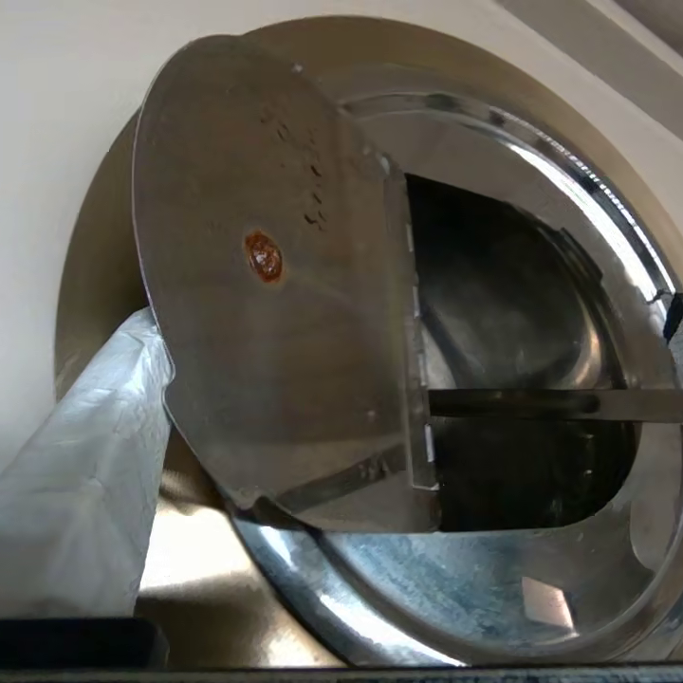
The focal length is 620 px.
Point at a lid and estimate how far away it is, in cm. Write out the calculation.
Location: (270, 195)
Edges: (254, 46), (302, 521)
Apparent span = sqrt((302 - 254)^2 + (521 - 46)^2) = 477 px
Actual span ≈ 12.6 cm
Distance from the camera = focal length * actual span / apparent span = 620 * 12.6 / 477 = 16.4 cm
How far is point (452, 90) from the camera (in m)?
0.244
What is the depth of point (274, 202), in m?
0.157
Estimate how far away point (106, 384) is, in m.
0.091
